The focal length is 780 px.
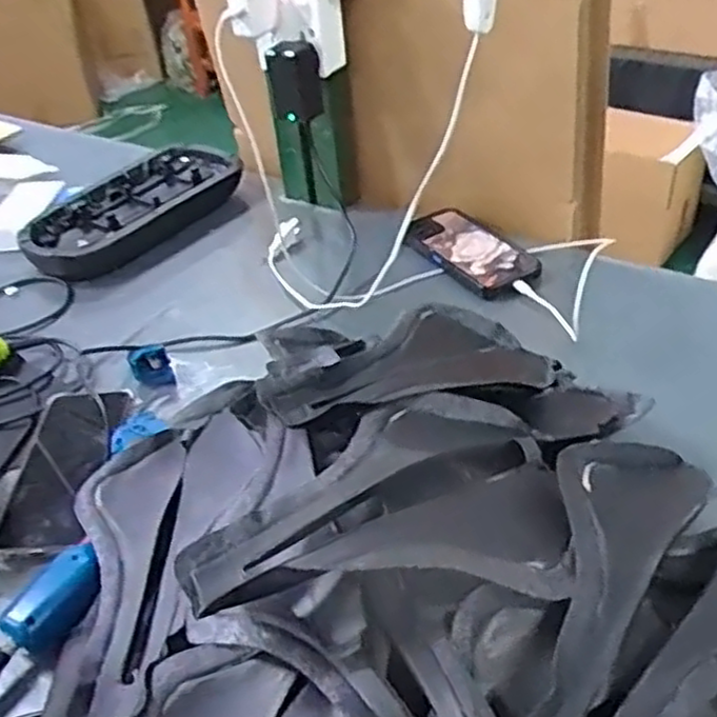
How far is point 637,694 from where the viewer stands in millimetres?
364

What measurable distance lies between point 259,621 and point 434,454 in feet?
0.446

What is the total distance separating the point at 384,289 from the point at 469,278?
0.290ft

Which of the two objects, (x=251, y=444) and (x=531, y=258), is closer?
(x=251, y=444)

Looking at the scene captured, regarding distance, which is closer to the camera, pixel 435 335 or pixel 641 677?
pixel 641 677

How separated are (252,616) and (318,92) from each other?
0.577 meters

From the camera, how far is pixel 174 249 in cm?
92.5

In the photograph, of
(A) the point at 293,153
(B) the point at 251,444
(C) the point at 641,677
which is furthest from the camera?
(A) the point at 293,153

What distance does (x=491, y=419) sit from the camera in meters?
0.512

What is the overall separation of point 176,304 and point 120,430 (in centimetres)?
22.8

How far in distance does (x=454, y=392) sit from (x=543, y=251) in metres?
0.366

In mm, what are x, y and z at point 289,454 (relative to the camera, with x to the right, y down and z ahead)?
(-44, 60, 492)

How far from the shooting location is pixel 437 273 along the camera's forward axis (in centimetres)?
82.4

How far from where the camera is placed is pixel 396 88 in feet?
3.071

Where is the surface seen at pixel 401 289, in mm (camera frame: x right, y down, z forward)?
(45, -72, 810)

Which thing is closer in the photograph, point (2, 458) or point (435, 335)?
point (435, 335)

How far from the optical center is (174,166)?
1013 millimetres

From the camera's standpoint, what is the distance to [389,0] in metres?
0.805

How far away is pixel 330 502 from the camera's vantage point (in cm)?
43.0

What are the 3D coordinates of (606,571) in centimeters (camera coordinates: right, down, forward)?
(13.2, 11.3, 41.3)

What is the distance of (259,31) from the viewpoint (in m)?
0.776

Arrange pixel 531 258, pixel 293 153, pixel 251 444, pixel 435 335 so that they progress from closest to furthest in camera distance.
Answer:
pixel 251 444
pixel 435 335
pixel 531 258
pixel 293 153

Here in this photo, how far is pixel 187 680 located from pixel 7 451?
350 millimetres
